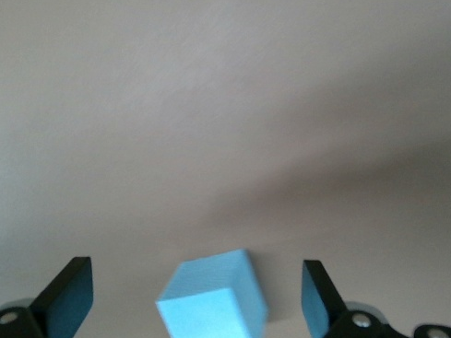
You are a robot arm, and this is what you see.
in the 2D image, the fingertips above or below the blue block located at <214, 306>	above
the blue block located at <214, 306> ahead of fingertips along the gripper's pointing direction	6.7 centimetres
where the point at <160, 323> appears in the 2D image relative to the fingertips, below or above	below
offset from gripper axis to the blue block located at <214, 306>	right 0.5 centimetres, down 6.2 centimetres
